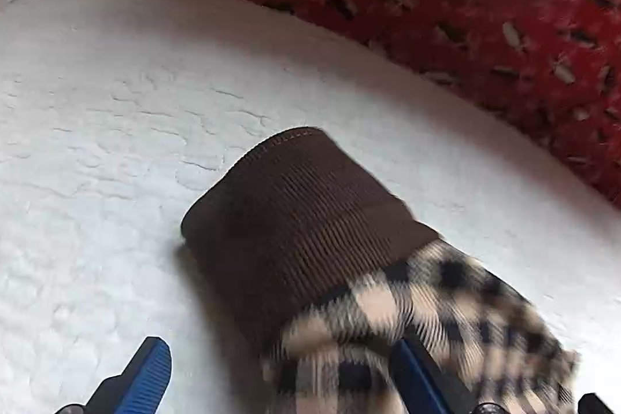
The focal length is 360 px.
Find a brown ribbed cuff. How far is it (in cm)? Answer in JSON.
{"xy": [297, 221], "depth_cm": 14.2}
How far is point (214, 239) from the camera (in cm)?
16.0
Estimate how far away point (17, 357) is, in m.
0.14
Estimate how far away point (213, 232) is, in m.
0.16
